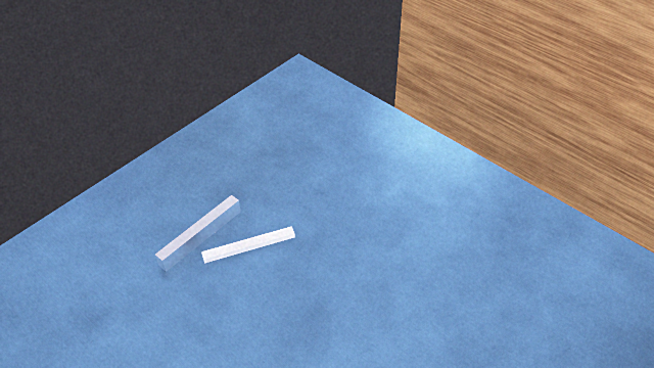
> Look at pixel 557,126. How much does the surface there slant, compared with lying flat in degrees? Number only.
90
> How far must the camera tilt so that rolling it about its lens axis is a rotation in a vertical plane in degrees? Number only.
47
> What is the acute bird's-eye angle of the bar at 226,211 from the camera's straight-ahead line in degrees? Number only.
42
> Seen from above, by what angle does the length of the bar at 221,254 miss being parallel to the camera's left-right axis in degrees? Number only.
19
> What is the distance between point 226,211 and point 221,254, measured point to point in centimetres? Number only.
4.8
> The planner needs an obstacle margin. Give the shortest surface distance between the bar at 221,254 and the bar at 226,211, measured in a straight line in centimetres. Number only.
1.3
